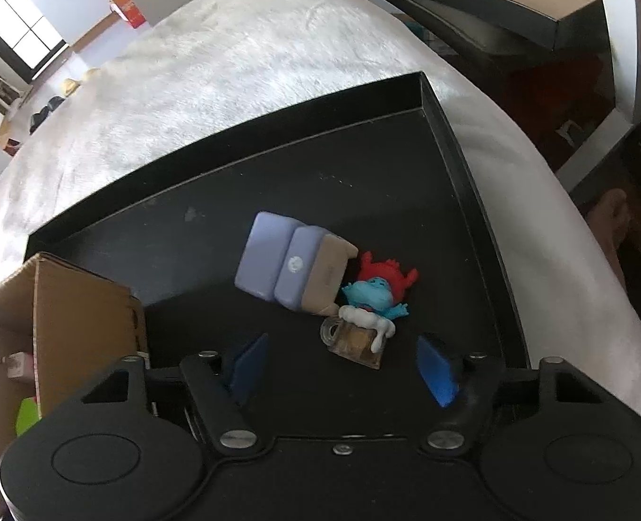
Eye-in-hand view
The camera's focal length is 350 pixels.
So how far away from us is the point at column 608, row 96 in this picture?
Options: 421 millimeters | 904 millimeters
421 millimeters
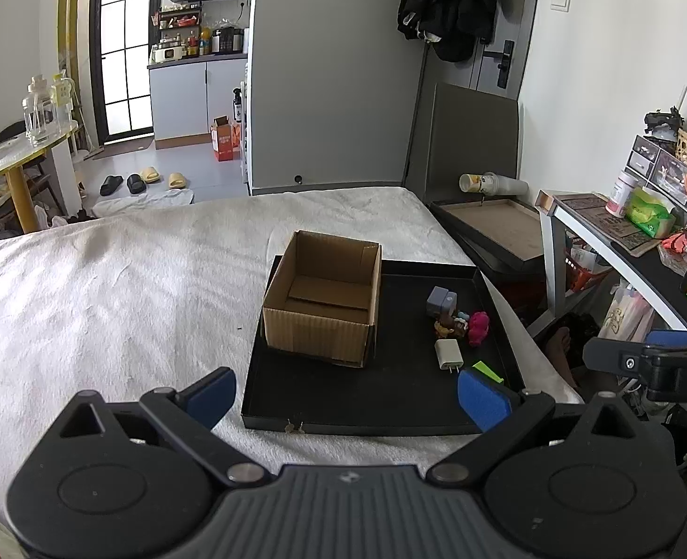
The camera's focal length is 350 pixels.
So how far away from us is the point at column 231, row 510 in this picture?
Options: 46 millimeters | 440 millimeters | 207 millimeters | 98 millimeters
46 millimeters
